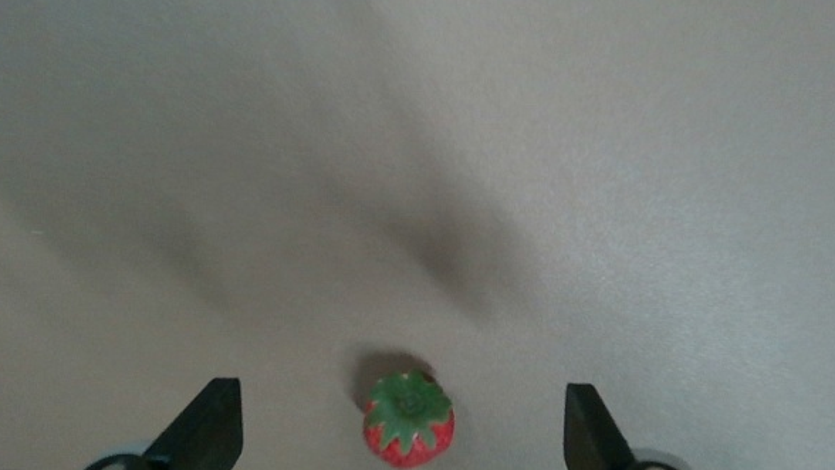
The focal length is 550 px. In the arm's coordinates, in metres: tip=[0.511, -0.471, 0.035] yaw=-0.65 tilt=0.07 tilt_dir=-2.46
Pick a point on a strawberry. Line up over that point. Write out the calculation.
Strawberry: at (408, 412)
Going straight down, the gripper lands at: (412, 357)
Error right in the picture ≈ -0.001 m
Error up in the picture ≈ -0.015 m
Picture right, in the arm's axes = (cos(yaw), sin(yaw)) = (cos(-0.65), sin(-0.65)) = (0.796, -0.605)
Picture up, in the arm's axes = (-sin(yaw), cos(yaw)) = (0.605, 0.796)
Move = error right × picture right + error up × picture up = -0.001 × (0.796, -0.605) + (-0.015) × (0.605, 0.796) = (-0.010, -0.011) m
Target = tip + move = (0.511, -0.471) + (-0.010, -0.011) = (0.501, -0.482) m
Distance to move = √((-0.010)² + (-0.011)²) = 0.015 m
Lined up before the move (within 0.02 m)? 0.015 < 0.02, so yes
